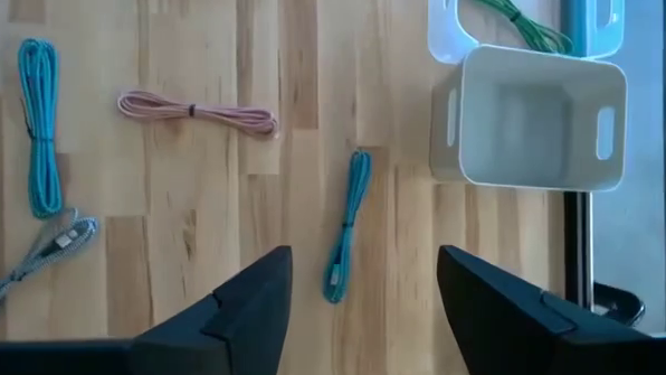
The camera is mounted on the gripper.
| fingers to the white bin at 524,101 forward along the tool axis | 371 millimetres. |
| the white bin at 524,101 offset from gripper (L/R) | 226 millimetres to the right. |
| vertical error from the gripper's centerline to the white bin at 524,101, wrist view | 10 millimetres up. |
